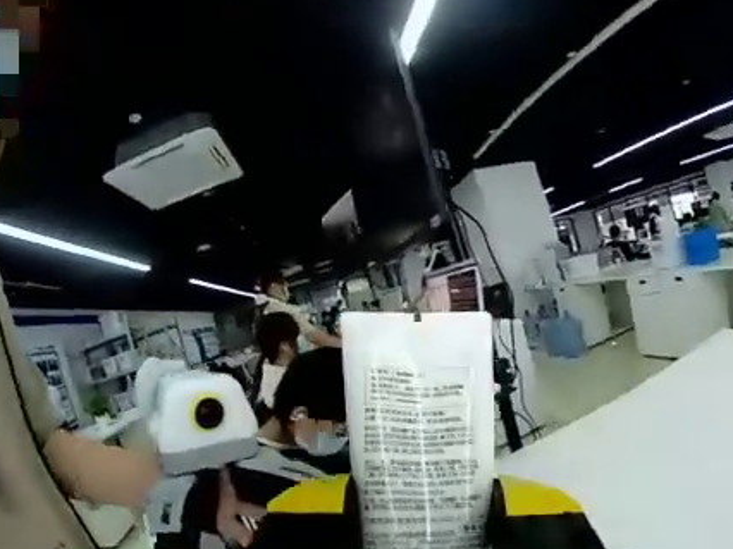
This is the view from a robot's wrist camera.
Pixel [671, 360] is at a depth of 2.04m.
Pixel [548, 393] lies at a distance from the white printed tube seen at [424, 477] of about 2.91m.
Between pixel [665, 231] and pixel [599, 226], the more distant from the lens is pixel [599, 226].
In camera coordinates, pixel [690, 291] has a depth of 1.76m.
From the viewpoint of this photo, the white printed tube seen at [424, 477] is 0.10m away.
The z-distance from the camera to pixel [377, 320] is 0.11m.
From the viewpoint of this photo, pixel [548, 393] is 2.50m away.
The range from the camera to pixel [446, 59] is 2.46m.
